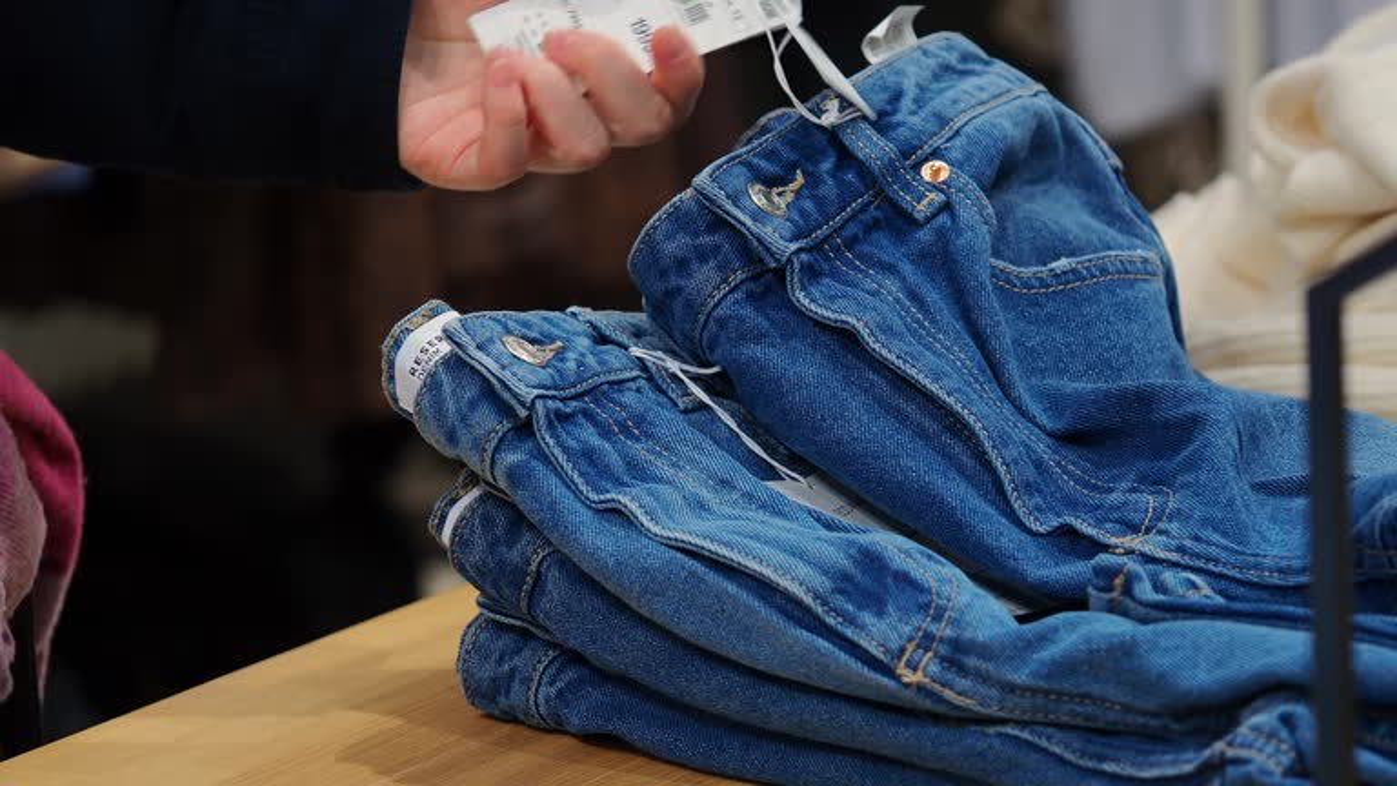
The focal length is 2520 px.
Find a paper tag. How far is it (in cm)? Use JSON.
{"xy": [872, 519], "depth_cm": 87.3}
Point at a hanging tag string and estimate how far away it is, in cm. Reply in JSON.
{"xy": [713, 404], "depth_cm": 88.0}
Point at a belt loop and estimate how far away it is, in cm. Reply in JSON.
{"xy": [888, 166], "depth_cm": 89.2}
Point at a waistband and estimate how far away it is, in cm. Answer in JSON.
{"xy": [815, 179], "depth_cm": 89.4}
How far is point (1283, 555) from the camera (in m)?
0.803
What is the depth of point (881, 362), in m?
0.855
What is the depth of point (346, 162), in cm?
90.5
